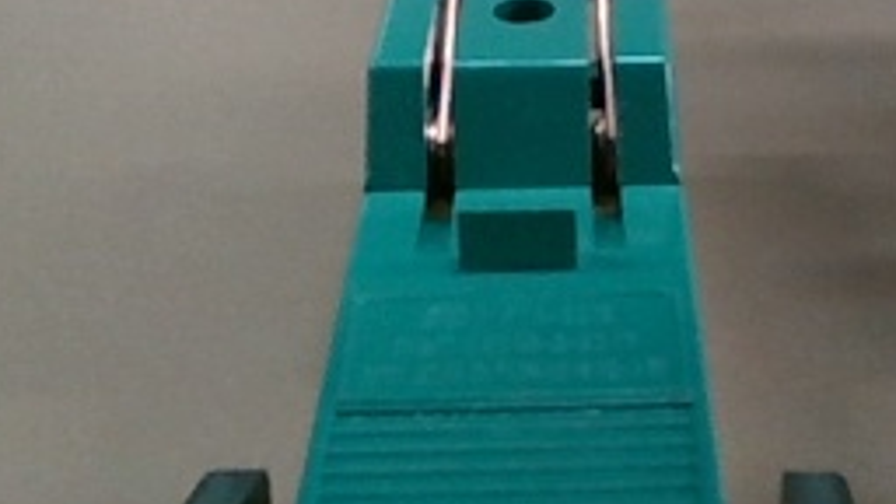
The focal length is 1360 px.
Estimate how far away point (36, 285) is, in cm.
21.5
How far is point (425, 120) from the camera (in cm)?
18.1
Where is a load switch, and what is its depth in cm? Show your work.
Location: (512, 428)
Edges: (326, 359), (700, 335)
Apparent size = √((700 - 326)² + (359 - 335)²) = 375 px
Actual size ≈ 4.3 cm
Depth = focal length × actual size / apparent size = 1360 × 4.3 / 375 = 15.6 cm
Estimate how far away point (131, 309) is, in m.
0.210
